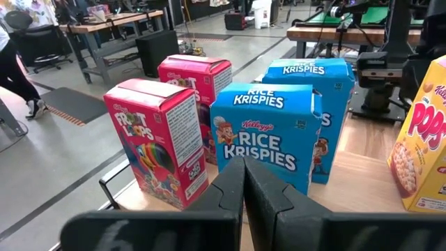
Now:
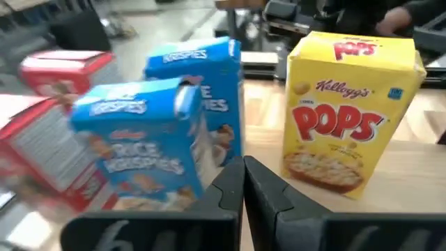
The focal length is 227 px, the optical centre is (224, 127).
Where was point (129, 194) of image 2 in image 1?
hidden
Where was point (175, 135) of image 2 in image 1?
[305, 132]
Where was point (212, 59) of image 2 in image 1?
[329, 75]
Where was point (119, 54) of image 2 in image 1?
hidden
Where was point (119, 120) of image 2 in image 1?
[258, 111]
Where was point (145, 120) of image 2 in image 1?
[281, 114]
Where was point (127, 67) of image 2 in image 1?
hidden
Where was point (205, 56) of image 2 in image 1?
[322, 72]
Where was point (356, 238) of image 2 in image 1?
on the gripper
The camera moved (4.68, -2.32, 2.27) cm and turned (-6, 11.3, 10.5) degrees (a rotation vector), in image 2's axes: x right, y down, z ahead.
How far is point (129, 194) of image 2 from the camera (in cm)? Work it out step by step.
Same point in image 1: hidden, so can't triangulate
Depth ≈ 16.5 cm
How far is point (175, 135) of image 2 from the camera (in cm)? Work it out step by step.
Same point in image 1: (305, 132)
Lens distortion: small
Corrected for the turn = (305, 132) rotated by (6, -11.3, -10.5) degrees = (255, 98)
Disparity in x = 255 − 175 = 80 px
Pixels from centre = 255 − 224 = 31 px
Depth = (focal length × move right − pixels from centre × move ahead) ÷ disparity = (227 × 4.68 − 31 × 2.27) ÷ 80 = (1062.36 − 70.37) ÷ 80 = 991.99 ÷ 80 = 12.4 cm
